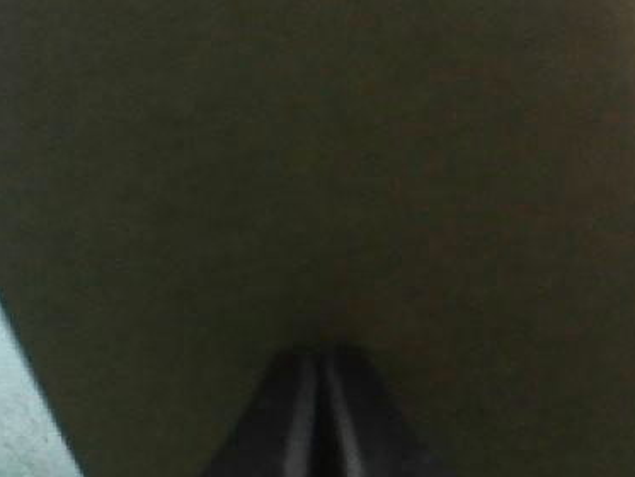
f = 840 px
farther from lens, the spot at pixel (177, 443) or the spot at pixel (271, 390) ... spot at pixel (177, 443)
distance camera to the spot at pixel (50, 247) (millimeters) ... 129
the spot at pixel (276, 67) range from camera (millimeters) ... 108
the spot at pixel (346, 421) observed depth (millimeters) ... 95
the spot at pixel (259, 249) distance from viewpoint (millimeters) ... 120
